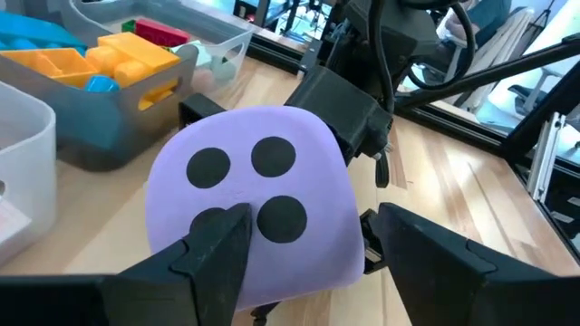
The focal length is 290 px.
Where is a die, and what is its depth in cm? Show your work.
Location: (263, 199)
Endpoints: (226, 112), (271, 302)
Apparent size = √((271 − 226)² + (302 − 112)²) = 195 px
True size ≈ 7.4 cm
Distance = focal length × true size / apparent size = 290 × 7.4 / 195 = 11.0 cm
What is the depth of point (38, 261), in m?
0.174
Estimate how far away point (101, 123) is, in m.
0.210
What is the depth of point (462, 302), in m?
0.063
